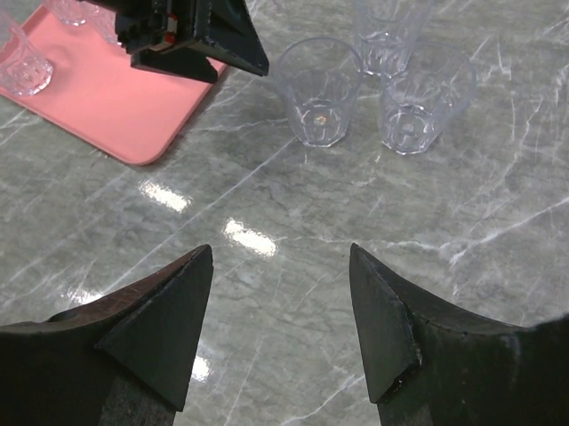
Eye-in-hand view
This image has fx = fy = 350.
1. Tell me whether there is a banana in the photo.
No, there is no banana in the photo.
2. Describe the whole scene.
Several clear cups stand on a grey, marble-patterned surface, with some of them on a pink tray at the upper left. Two dark gripper fingers reach in from the bottom edge, and another black gripper-like device is at the top. Bright patches of light reflect off the surface.
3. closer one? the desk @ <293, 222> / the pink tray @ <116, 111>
The desk.
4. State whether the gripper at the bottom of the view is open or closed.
The gripper is open.
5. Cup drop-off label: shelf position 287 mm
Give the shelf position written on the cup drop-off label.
287 mm
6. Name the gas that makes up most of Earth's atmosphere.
Nitrogen makes up most of Earth's atmosphere.
